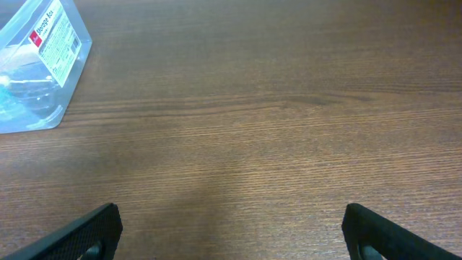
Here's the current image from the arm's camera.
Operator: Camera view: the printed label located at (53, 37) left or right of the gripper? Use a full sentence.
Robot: Measured against the claw, the printed label located at (53, 37) lies left.
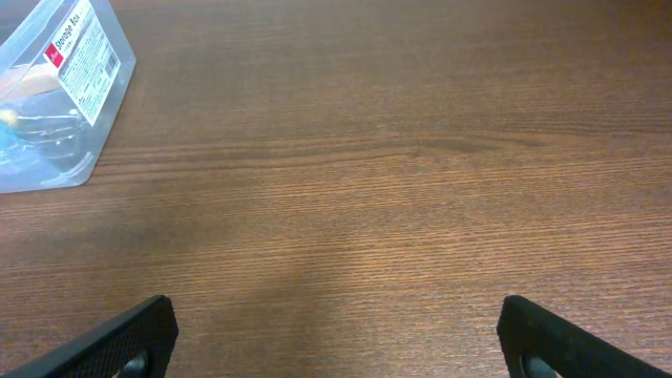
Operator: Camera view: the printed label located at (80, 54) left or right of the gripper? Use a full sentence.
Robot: Measured against the claw, the printed label located at (80, 54) lies left.
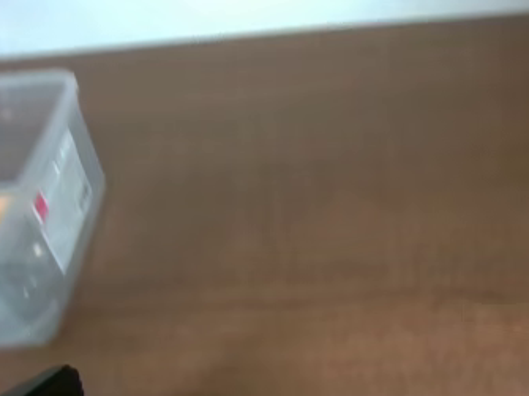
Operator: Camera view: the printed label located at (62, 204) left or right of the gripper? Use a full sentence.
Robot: Measured against the claw, the printed label located at (62, 204) lies left.
